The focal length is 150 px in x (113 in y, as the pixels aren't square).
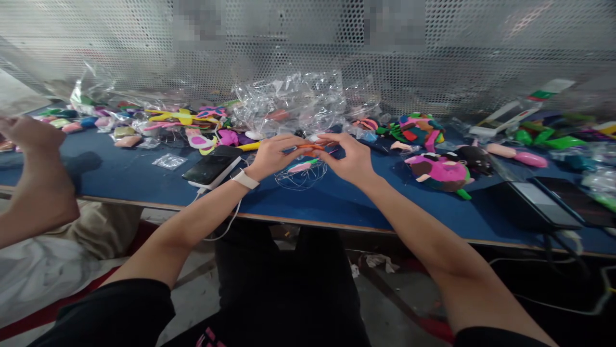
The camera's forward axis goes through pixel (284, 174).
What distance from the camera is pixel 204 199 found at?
29.1 centimetres

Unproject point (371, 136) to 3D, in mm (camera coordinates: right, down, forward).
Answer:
(276, -162, 477)

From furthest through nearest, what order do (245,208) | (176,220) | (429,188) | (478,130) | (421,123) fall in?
1. (478,130)
2. (421,123)
3. (429,188)
4. (245,208)
5. (176,220)

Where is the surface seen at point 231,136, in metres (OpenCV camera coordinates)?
(-0.172, -0.167, 0.491)

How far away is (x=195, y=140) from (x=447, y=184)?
27.47 inches

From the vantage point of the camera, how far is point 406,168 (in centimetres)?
42.4

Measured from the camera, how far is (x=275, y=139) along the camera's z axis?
0.275m

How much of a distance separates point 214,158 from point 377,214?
1.407 feet

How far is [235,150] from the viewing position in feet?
1.397

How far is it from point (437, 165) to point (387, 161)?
0.105m

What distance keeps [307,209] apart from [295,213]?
1.07 inches

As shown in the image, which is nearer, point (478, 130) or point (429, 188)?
point (429, 188)

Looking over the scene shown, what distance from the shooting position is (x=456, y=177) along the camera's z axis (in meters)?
0.356

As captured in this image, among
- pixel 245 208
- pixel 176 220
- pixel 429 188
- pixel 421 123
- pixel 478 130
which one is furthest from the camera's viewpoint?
pixel 478 130

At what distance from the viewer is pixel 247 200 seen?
1.161 ft

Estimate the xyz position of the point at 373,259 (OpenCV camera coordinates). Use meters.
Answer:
(0.569, 0.710, 0.954)

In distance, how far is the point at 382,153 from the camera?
0.450 m

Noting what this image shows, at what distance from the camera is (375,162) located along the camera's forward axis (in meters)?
0.434

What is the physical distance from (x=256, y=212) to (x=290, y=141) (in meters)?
0.214

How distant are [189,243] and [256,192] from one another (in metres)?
0.179

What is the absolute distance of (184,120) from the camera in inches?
18.46

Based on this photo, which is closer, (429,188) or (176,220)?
(176,220)
